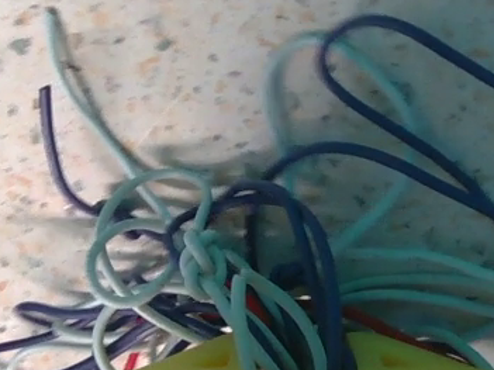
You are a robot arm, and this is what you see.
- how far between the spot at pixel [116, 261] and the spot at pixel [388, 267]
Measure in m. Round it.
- approximately 0.06 meters
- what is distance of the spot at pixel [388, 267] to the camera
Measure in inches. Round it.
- approximately 4 inches
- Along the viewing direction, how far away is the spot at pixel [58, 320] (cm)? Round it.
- approximately 13 centimeters
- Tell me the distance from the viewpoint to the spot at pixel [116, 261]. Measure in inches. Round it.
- approximately 5 inches
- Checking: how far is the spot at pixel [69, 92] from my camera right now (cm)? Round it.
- approximately 11 centimeters
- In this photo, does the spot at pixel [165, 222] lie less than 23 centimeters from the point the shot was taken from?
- yes
